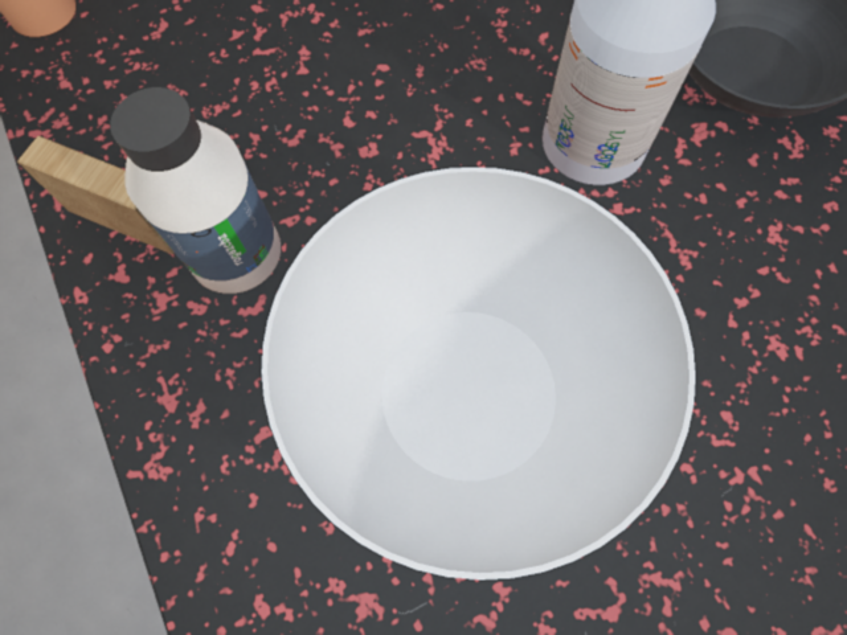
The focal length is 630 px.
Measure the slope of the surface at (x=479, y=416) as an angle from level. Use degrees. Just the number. 0
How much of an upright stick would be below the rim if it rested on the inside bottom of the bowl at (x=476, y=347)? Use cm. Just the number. 6.5
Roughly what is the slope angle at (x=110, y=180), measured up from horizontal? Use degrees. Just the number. 0
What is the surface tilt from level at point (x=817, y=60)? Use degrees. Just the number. 41
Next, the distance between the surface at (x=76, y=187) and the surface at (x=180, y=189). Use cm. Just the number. 8.7
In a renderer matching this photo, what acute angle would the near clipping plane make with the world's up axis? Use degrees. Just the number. 68
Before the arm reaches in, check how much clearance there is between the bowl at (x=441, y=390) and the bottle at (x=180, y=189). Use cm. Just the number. 4.2
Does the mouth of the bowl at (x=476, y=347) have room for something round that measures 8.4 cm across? yes
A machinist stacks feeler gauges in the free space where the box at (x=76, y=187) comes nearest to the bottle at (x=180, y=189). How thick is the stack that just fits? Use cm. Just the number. 0.5
